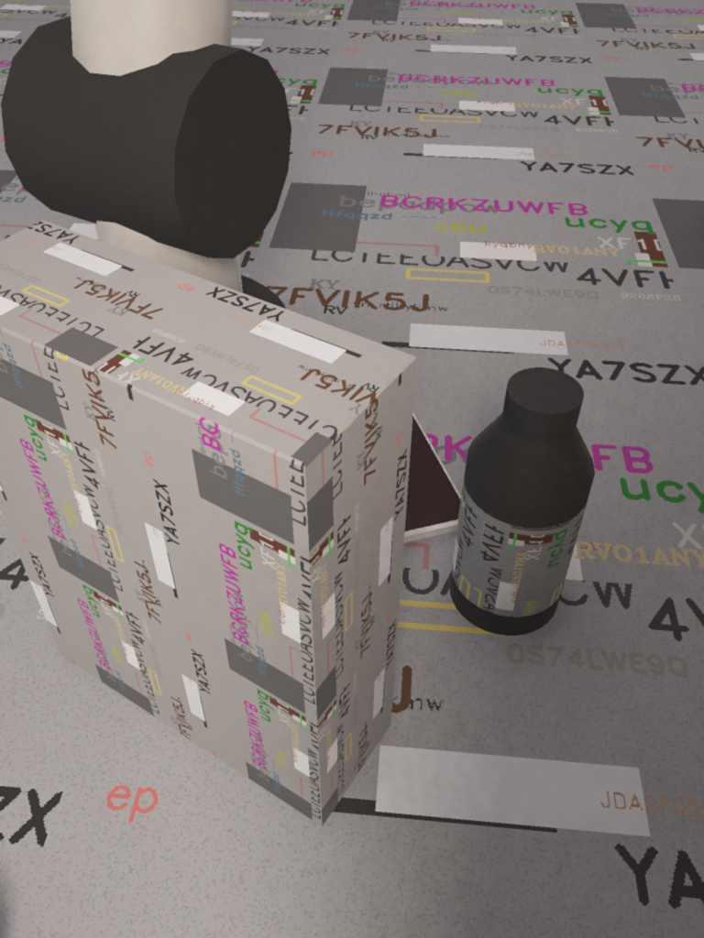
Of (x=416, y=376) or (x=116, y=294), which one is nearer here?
(x=116, y=294)

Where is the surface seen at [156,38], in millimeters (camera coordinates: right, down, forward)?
(-92, -203, 389)

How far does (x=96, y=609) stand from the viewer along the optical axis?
1.054 feet

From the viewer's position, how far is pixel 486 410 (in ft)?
1.69

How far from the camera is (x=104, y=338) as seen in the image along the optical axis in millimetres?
229

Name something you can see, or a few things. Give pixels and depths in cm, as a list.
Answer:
- bottle (522, 506): 33.3 cm

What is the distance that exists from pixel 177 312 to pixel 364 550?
8.9 cm

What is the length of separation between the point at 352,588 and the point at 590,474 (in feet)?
0.46

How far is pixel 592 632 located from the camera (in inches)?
15.48

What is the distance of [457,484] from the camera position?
18.39 inches

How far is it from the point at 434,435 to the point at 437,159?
0.41 m

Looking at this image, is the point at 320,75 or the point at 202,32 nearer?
the point at 202,32

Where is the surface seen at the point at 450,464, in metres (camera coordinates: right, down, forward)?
(0.057, -0.002, 0.479)

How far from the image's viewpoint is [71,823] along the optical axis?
1.068ft

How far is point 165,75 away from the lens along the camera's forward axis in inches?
15.34

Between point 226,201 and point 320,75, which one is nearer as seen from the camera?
point 226,201

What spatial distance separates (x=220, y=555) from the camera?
9.43 inches

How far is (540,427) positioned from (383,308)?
304 millimetres
